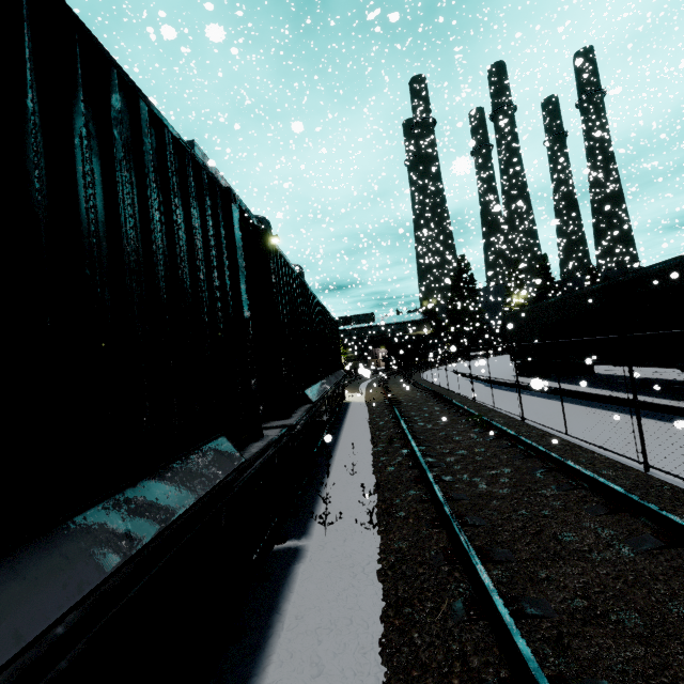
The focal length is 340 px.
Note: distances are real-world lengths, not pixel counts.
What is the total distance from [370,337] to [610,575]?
5961cm

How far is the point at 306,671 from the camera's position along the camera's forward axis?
2.42m

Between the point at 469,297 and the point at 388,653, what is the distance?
2774 inches

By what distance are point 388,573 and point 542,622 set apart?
1.41m

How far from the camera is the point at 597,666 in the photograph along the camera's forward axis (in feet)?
7.31

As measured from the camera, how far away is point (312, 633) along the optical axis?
2.74m

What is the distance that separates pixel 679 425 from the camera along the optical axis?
21.5ft

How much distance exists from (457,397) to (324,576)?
41.0 ft

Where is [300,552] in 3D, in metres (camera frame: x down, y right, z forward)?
(2.38, -0.47, 3.88)

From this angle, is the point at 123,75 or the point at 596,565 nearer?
the point at 123,75

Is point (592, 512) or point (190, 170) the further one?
point (592, 512)

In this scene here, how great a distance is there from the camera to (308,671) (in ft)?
7.94

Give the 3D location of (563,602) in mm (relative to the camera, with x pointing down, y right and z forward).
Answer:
(2127, 1812, 2795)

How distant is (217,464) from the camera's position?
2.38 m

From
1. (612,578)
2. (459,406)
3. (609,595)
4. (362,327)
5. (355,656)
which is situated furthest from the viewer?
(362,327)

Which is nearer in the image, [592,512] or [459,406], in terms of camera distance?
[592,512]

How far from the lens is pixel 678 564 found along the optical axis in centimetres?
305

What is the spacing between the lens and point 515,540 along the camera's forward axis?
147 inches

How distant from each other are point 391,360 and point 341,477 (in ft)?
128

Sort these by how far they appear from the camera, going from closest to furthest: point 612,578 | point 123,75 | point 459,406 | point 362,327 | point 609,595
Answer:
point 123,75 < point 609,595 < point 612,578 < point 459,406 < point 362,327

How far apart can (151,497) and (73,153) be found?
1.71 metres

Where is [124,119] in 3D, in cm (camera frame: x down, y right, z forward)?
(-136, -133, 209)

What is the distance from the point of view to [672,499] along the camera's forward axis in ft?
13.9
